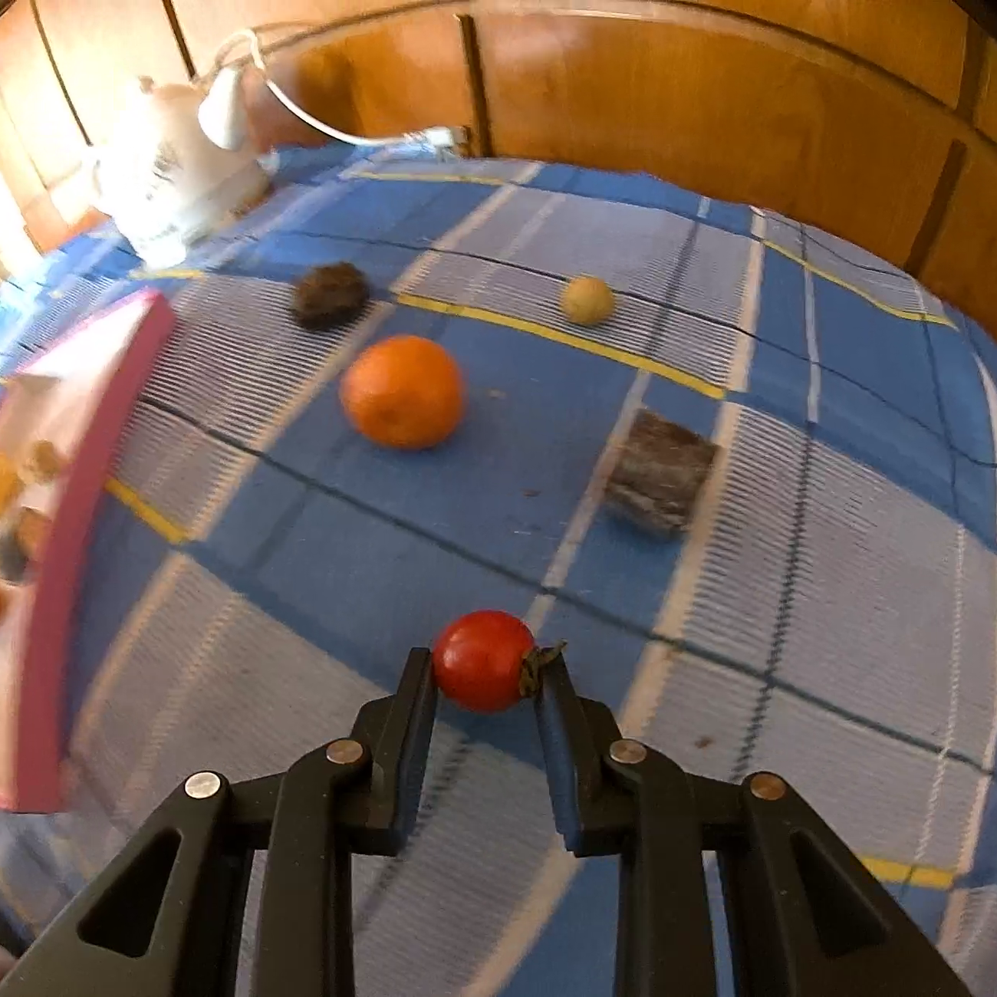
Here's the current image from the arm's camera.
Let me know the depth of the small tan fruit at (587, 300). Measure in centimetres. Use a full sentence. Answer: The small tan fruit at (587, 300) appears at a camera distance of 18.3 centimetres.
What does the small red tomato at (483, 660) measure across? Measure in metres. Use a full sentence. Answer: A gripper closing on the small red tomato at (483, 660) needs an opening of about 0.022 metres.
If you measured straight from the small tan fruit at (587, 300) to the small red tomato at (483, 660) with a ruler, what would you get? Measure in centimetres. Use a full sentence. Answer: The real-world distance between the small tan fruit at (587, 300) and the small red tomato at (483, 660) is approximately 15.9 centimetres.
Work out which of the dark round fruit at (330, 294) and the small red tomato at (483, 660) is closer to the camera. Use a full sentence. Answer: Between the small red tomato at (483, 660) and the dark round fruit at (330, 294), the nearer to the camera turns out to be the small red tomato.
